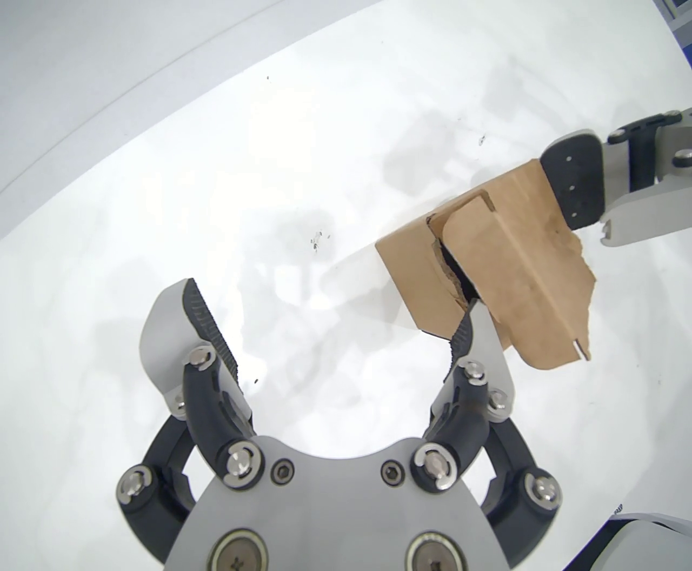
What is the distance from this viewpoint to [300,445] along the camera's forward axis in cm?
19.5

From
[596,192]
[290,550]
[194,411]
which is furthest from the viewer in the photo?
[596,192]

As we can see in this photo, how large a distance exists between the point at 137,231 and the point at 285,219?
104mm

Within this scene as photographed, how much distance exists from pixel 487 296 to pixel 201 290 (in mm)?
177

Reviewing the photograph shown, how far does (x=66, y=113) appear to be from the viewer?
67.7 centimetres

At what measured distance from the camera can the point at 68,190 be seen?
0.17m

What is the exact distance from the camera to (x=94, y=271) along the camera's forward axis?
17.0 cm

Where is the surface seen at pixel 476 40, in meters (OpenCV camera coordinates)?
(0.129, -0.233, 0.220)

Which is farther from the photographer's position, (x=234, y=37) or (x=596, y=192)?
(x=234, y=37)

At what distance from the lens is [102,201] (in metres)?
0.17

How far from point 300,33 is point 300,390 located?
114.1cm

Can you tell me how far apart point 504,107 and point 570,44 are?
0.452 feet

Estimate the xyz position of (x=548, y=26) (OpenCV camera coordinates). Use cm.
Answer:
(22.2, -28.0, 23.5)

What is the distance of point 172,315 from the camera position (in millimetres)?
80

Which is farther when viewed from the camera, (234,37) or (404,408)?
(234,37)

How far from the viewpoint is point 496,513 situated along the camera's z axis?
2.42 inches

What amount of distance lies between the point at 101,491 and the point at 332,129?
319mm

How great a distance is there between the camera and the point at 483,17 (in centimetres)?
22.1

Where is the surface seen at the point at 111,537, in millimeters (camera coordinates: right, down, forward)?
(-168, 182, 168)

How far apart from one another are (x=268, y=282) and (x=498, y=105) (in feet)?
0.85

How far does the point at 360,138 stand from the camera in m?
0.20

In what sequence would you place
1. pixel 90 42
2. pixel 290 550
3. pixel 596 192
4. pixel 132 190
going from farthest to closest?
pixel 90 42
pixel 132 190
pixel 596 192
pixel 290 550

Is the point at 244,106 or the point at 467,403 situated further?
the point at 244,106
